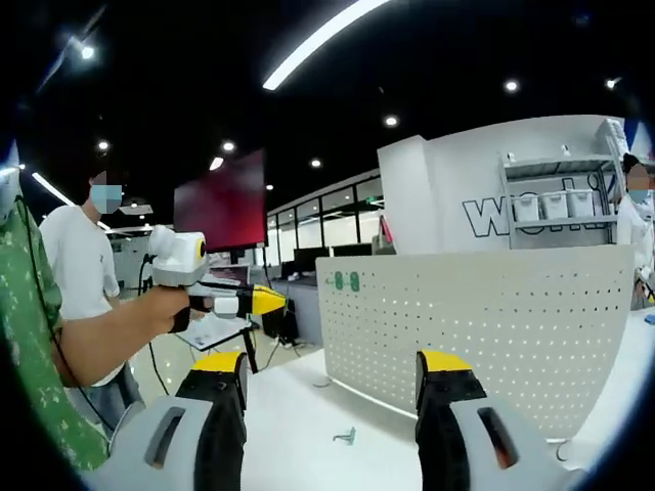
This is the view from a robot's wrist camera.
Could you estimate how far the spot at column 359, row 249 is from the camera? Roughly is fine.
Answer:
386 centimeters.
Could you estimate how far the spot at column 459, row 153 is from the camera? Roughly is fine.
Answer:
221 centimeters.
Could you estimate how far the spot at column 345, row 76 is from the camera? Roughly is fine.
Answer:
191 centimeters.
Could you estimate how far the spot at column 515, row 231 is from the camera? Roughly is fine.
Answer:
170 centimeters.
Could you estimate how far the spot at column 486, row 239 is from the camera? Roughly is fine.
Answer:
209 centimeters.
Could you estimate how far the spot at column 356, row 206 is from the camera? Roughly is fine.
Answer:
418 centimeters.
